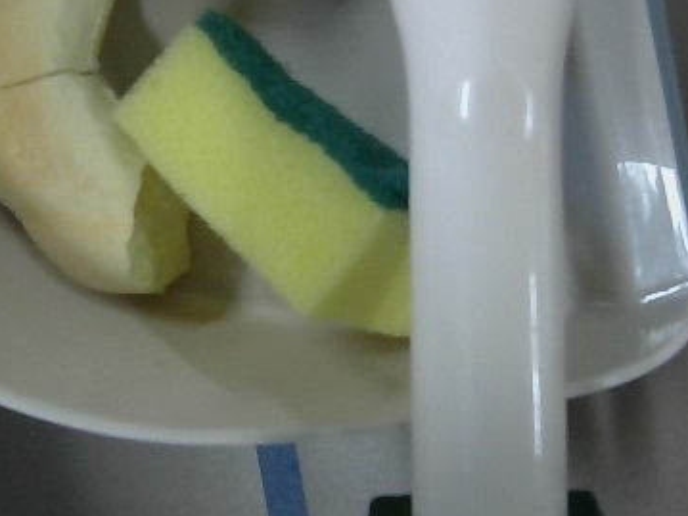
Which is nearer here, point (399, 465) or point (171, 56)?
point (171, 56)

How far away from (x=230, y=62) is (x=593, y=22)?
80 millimetres

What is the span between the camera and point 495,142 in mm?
122

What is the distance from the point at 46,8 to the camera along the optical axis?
0.569 feet

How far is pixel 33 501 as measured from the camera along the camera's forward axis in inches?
9.42

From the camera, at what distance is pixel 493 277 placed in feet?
0.407

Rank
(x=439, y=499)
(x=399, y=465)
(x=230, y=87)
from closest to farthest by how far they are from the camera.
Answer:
(x=439, y=499), (x=230, y=87), (x=399, y=465)

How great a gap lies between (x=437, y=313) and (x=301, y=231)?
36 mm

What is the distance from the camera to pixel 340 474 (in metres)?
0.222

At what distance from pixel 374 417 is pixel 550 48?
76mm

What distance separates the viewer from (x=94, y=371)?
171 mm

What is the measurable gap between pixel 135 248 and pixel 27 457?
0.284 feet

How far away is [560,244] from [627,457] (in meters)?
0.100

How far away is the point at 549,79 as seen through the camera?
0.123 m

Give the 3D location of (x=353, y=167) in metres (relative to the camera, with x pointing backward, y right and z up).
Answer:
(-0.150, 0.002, 0.015)

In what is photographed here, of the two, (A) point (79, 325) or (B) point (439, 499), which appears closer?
(B) point (439, 499)

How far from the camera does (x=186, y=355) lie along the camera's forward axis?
0.608 feet

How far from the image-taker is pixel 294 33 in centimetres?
19.9

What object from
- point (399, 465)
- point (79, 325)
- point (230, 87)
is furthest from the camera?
point (399, 465)

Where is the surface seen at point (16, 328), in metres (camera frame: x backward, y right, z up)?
(-0.172, -0.061, -0.013)

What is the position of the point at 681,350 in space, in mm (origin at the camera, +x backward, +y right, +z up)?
(-200, 78, -21)

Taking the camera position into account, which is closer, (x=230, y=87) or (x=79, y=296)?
(x=230, y=87)

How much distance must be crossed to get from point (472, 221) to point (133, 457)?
0.140 metres
